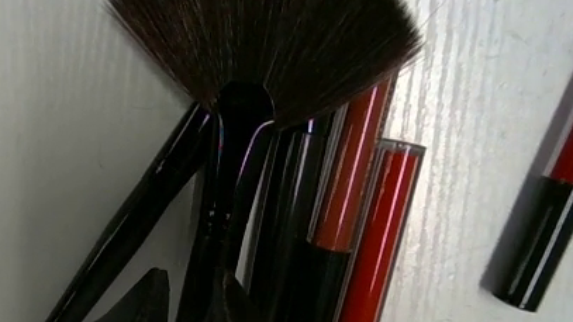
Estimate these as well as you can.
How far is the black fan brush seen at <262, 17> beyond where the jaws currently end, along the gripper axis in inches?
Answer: Roughly 2 in ahead of the tips.
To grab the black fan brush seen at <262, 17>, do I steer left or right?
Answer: Right, no doubt.
